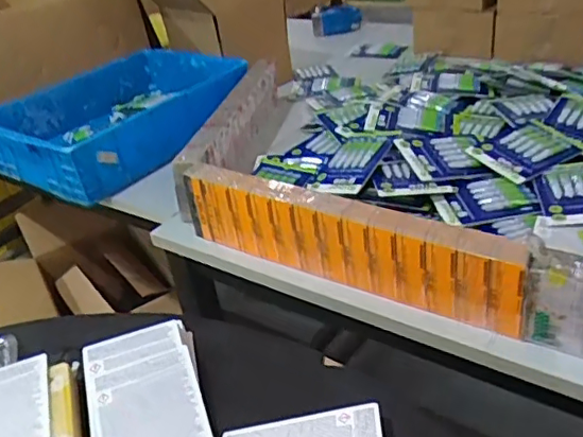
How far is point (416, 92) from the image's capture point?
3.979 feet

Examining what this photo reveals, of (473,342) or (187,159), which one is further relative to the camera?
(187,159)

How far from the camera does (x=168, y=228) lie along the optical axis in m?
1.027

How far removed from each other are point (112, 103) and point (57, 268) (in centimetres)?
53.0

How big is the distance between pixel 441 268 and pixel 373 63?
1.000 m

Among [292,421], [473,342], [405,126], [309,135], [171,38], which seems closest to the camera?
[292,421]

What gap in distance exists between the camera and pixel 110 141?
1091mm

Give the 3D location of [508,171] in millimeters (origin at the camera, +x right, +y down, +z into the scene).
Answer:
(339, -74, 929)

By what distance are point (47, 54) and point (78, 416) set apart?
46.66 inches

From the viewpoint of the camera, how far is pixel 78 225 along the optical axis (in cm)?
181.7

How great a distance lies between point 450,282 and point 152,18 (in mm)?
1181

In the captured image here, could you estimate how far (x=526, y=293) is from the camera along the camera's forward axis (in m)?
0.664

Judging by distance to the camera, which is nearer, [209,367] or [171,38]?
[209,367]

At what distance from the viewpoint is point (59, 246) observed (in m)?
1.680

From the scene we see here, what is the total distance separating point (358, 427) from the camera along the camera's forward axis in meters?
0.594

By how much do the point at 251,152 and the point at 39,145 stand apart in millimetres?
380

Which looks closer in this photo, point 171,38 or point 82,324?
point 82,324

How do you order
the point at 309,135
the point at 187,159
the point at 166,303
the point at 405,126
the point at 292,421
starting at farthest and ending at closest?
1. the point at 166,303
2. the point at 309,135
3. the point at 405,126
4. the point at 187,159
5. the point at 292,421

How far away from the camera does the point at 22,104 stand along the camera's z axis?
129.5 centimetres

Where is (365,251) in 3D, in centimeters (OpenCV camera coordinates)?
(9.7, 4.4, 77.6)

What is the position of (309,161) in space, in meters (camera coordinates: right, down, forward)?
(0.033, -0.102, 1.072)

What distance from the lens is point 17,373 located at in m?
0.690

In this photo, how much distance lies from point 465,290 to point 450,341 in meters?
0.065
